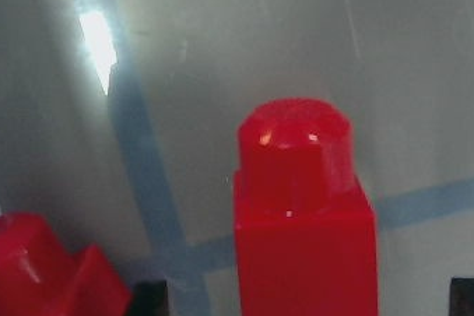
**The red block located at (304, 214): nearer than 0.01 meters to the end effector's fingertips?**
No

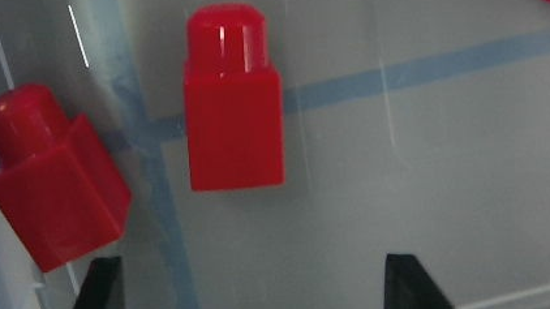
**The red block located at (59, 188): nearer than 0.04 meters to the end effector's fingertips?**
No

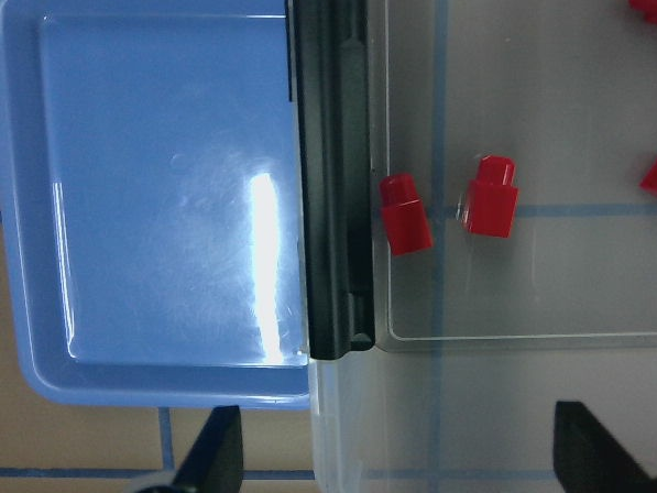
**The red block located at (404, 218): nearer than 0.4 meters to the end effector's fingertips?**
Yes

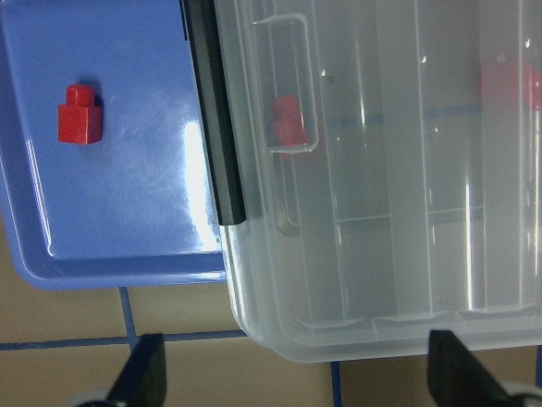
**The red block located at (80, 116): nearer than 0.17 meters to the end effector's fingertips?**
No

